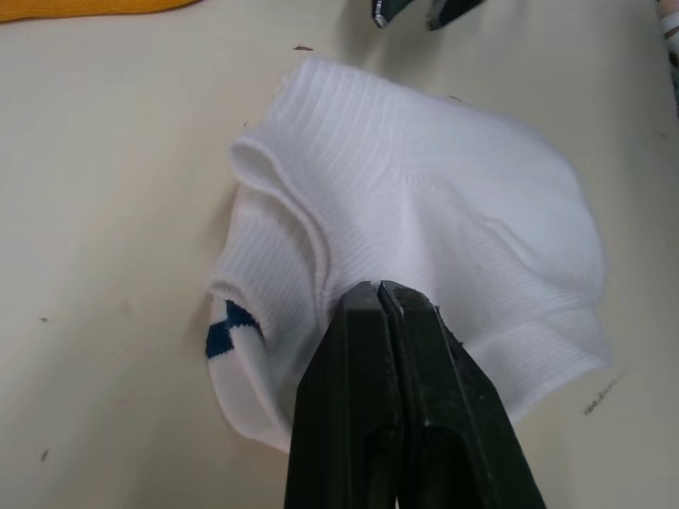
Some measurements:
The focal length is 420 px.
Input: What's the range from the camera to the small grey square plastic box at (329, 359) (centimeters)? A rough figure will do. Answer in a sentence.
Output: I'd need a view that shows the small grey square plastic box, and this one doesn't.
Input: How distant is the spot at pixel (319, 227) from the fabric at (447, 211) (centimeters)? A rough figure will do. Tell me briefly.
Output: ~4 cm
